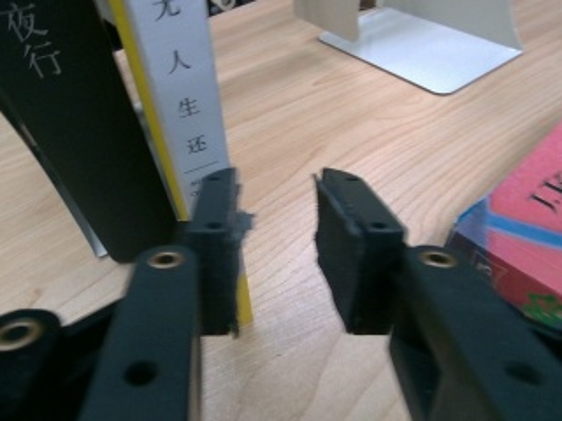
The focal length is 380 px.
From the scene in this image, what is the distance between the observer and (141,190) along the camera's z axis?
162 mm

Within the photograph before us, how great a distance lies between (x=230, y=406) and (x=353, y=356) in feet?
0.170

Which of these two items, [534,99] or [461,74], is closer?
[534,99]

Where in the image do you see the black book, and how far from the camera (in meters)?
(65,113), 0.127 meters

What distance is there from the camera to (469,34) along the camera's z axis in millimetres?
315

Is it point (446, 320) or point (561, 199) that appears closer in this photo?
point (446, 320)

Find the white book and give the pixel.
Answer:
[180,97]

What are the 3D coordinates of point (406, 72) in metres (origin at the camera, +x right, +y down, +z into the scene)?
(0.092, -0.101, 0.287)

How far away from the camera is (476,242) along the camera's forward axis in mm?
128

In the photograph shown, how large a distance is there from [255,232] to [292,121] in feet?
0.317

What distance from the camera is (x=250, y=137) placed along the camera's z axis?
25.2 centimetres

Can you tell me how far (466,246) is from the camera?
0.131 metres

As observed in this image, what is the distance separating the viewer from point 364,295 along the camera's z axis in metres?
0.085

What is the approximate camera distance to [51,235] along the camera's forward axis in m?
0.209

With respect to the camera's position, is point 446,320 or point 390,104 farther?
point 390,104

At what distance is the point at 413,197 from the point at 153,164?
134mm

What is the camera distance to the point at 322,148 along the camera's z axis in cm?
24.0

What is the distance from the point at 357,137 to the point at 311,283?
0.109 metres

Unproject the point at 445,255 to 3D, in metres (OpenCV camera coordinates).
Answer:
(0.033, 0.009, 0.078)
